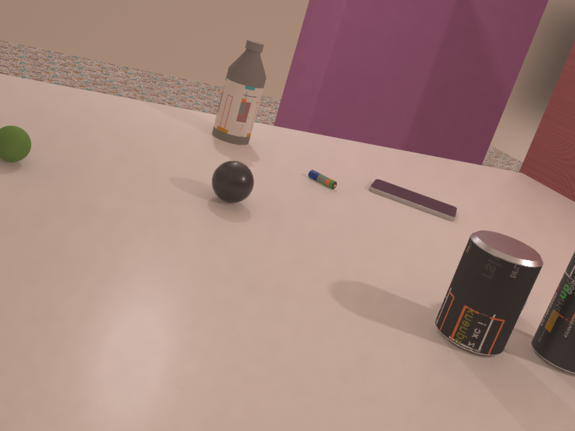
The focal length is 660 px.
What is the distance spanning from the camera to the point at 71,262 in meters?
0.600

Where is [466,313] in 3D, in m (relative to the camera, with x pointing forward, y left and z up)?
(0.649, -0.177, -0.097)

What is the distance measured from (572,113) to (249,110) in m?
0.856

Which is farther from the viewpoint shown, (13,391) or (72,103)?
(72,103)

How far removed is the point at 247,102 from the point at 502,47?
5.018 feet

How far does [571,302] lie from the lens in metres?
0.663

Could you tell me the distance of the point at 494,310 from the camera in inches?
25.10

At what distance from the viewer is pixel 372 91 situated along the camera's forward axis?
2.217 m

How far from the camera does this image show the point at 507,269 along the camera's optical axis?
0.623 meters

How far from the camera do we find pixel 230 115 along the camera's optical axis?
1.123m

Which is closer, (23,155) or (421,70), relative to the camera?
(23,155)

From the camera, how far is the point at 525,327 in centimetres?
75.9

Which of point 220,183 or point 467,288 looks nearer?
point 467,288

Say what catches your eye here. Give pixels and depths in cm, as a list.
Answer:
- ball [12,143]: 75.6 cm
- can [488,293]: 63.4 cm
- bottle [240,97]: 111.1 cm

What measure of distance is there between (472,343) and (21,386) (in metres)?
0.421

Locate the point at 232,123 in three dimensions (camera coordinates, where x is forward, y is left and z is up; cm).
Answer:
(112.6, 9.4, 15.9)

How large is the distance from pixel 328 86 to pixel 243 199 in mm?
1370

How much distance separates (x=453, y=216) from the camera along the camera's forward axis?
1.082m
